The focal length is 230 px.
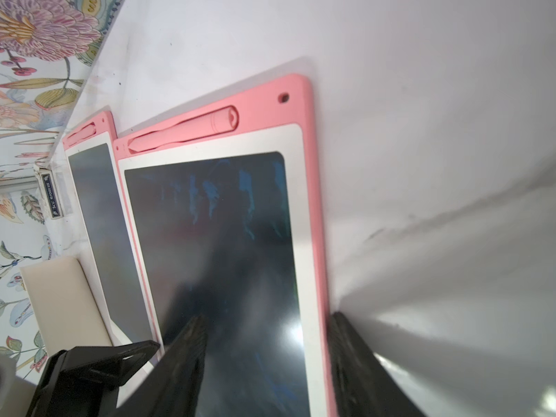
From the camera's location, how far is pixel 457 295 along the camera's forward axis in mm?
71

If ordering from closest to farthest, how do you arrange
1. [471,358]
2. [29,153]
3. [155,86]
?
[471,358] → [155,86] → [29,153]

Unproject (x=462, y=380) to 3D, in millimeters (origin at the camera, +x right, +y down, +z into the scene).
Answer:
(56, 49, 76)

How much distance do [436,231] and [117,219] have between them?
26.0cm

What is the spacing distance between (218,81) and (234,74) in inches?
0.41

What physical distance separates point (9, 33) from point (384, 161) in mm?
302

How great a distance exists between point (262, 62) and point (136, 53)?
108 mm

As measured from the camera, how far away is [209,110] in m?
0.10

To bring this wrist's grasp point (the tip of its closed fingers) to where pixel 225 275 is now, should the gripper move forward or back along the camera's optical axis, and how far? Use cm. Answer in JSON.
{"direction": "forward", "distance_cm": 3.3}

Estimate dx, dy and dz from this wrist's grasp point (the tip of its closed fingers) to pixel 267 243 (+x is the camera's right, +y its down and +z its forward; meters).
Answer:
(-0.001, -0.033, 0.008)

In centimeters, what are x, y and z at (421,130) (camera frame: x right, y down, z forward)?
(3.9, -2.0, 6.6)

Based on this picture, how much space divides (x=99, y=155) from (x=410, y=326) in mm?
274

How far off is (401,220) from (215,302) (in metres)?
0.12

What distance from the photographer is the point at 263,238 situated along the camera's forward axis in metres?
0.10

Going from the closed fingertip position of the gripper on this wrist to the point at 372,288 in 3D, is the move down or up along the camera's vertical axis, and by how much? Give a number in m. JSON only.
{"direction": "up", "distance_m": 0.021}

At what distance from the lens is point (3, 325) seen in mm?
630

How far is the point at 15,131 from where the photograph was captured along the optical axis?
34.2 cm

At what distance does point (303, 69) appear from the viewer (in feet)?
0.26

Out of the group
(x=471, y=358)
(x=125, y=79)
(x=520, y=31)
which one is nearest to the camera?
(x=520, y=31)

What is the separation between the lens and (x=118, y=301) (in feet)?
0.97

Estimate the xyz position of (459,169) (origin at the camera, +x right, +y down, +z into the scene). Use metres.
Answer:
(0.048, -0.010, 0.063)

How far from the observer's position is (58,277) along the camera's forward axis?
40.3 centimetres

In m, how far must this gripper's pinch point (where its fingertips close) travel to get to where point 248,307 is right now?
0.03

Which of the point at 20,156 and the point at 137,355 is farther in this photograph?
the point at 20,156

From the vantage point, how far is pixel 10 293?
64.1cm

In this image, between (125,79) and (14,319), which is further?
(14,319)

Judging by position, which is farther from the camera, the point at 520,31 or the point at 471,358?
the point at 471,358
